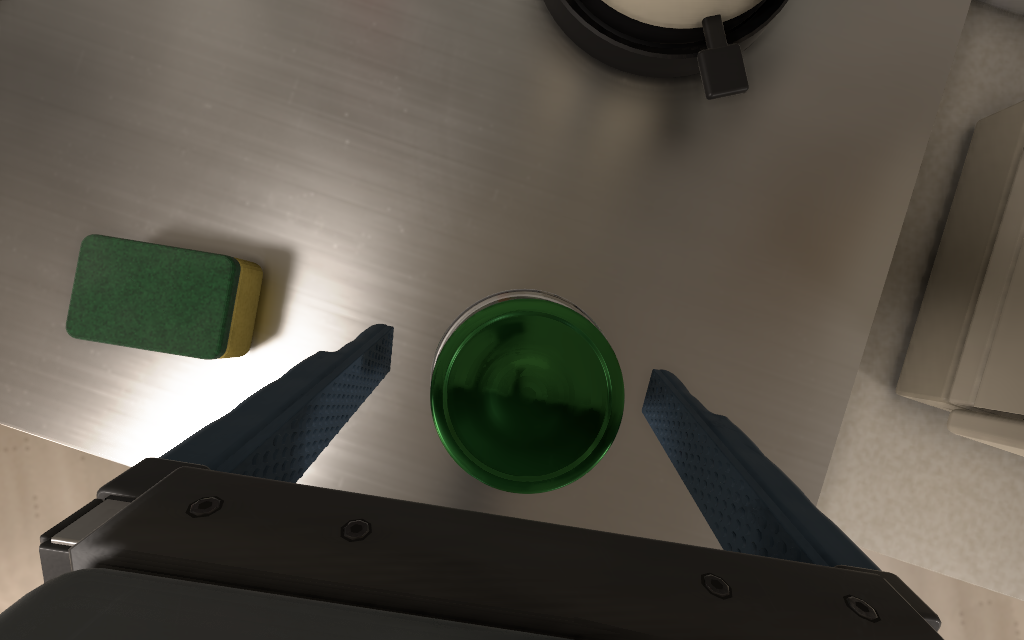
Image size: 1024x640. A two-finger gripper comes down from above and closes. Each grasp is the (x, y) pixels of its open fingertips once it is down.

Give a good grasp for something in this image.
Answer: [[422, 411], [625, 354]]

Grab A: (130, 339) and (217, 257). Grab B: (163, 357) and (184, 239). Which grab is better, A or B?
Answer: B

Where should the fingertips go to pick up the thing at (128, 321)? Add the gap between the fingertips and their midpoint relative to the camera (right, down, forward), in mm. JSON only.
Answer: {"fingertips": [[170, 364], [193, 235]], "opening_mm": 87, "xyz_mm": [-219, -14, 273]}

